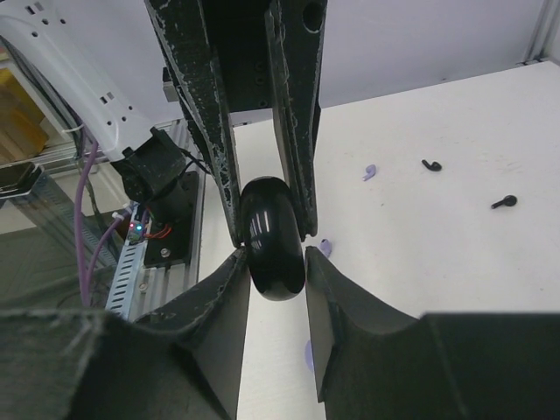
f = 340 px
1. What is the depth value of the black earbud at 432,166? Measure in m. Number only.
0.521
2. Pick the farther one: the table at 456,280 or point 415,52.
point 415,52
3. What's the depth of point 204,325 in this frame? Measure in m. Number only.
0.068
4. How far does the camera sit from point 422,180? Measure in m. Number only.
0.512
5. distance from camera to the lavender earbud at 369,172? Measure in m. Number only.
0.538
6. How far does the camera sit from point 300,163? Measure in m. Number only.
0.129
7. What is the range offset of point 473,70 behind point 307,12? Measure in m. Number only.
0.640
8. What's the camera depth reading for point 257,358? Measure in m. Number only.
0.376
